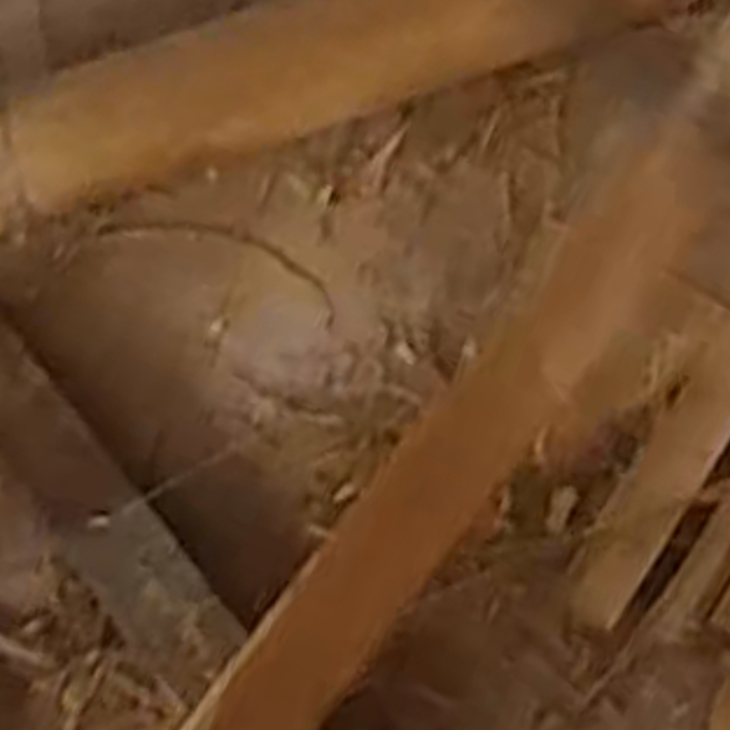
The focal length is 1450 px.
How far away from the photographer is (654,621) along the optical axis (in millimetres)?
903

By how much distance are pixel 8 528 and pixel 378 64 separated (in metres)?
0.419

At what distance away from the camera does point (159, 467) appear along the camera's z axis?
96.0 cm

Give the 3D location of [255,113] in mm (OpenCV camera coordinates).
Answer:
(-78, -179, 1024)

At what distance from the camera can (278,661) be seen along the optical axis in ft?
1.466

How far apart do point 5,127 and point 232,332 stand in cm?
20.4

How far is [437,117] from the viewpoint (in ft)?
3.447

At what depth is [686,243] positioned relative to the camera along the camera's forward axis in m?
0.981

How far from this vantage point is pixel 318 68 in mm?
1035

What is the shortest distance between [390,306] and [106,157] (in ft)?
0.723

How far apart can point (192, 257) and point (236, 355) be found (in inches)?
3.10

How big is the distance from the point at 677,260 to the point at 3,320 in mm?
455

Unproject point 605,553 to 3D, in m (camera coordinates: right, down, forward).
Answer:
(0.150, 0.118, 0.911)

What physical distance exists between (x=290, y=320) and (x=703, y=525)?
0.307 metres

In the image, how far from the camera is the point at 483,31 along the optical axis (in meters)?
1.047

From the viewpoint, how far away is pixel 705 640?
2.933ft

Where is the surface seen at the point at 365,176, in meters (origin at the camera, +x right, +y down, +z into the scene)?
(0.000, -0.136, 1.037)

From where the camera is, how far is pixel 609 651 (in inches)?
35.38
